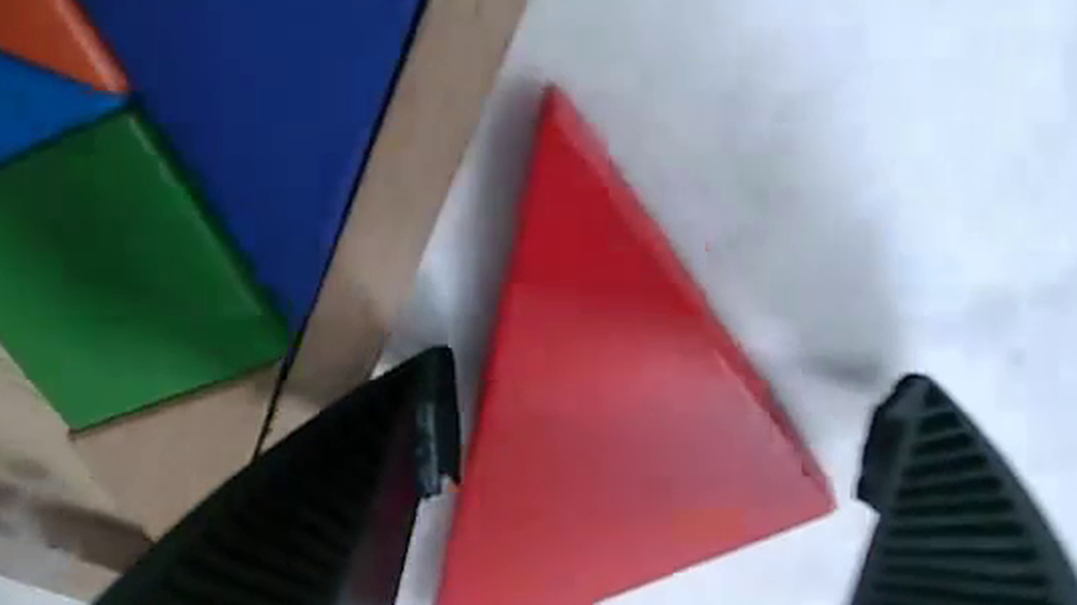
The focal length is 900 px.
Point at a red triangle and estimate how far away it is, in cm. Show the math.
Position in the image: (633, 451)
Edges: (487, 374), (798, 441)
Apparent size = √((798 − 487)² + (441 − 374)²) = 318 px
Actual size ≈ 4.2 cm
Depth = focal length × actual size ÷ apparent size = 900 × 4.2 ÷ 318 = 11.9 cm
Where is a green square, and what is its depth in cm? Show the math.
Position in the image: (93, 266)
Edges: (16, 161), (176, 395)
Apparent size = √((176 − 16)² + (395 − 161)²) = 283 px
Actual size ≈ 3.4 cm
Depth = focal length × actual size ÷ apparent size = 900 × 3.4 ÷ 283 = 10.8 cm
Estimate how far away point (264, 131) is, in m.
0.101
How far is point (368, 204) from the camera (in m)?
0.107
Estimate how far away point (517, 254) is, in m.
0.109
